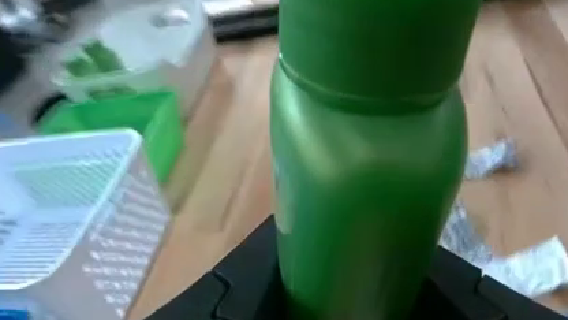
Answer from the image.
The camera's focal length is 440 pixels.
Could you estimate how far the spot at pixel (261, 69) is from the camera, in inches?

22.5

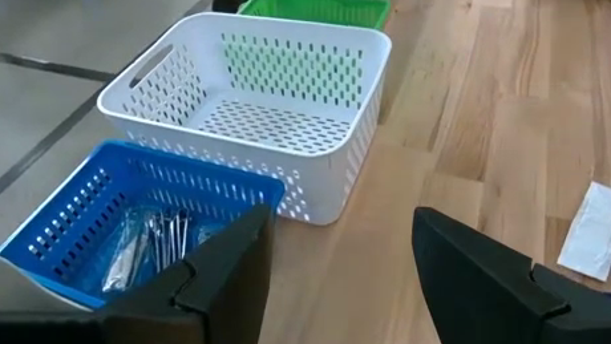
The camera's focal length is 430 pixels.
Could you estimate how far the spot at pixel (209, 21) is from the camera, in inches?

15.3

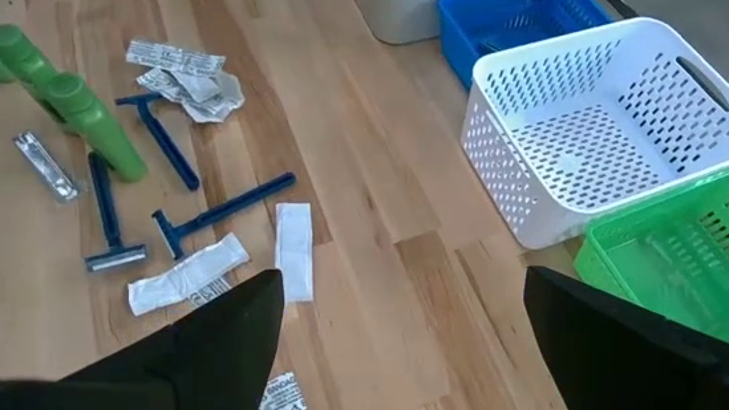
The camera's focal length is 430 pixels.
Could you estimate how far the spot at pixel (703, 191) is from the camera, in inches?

13.1

